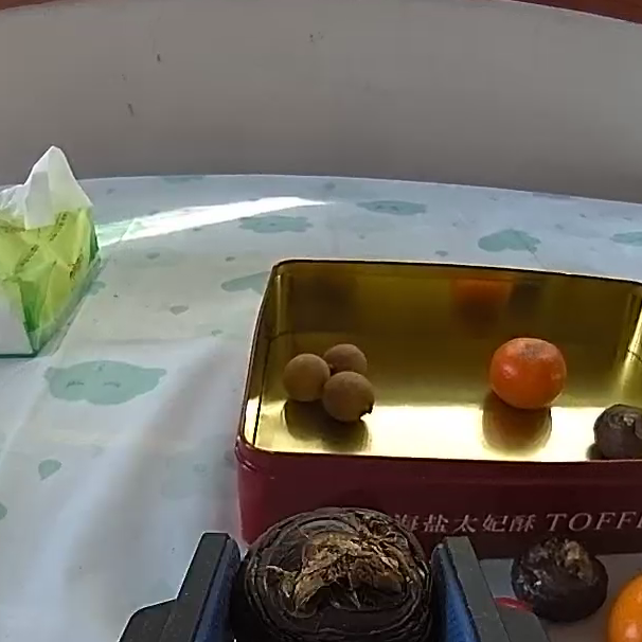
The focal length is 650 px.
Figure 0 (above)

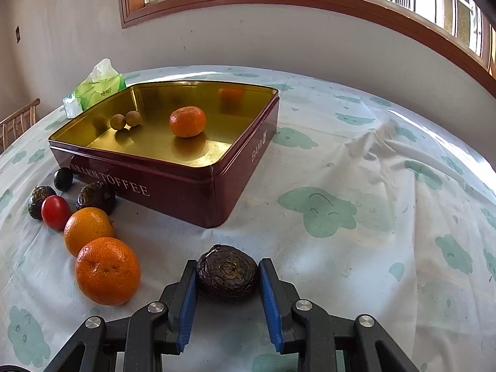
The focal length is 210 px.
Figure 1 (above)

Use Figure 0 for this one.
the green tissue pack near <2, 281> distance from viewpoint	14 inches
